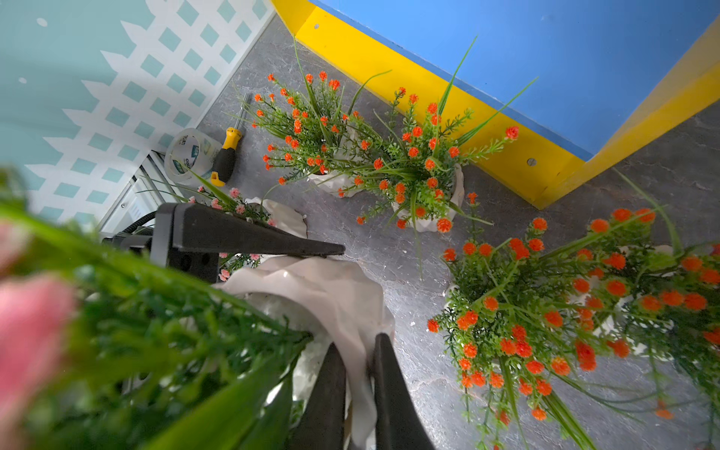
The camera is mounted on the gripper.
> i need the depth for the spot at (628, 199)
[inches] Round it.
11 inches.
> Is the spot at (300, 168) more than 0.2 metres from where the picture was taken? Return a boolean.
True
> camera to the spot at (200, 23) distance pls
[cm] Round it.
51 centimetres.
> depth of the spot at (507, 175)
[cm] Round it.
32 centimetres.
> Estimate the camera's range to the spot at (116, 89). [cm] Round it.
48 centimetres.
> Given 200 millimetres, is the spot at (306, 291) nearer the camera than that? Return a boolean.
True
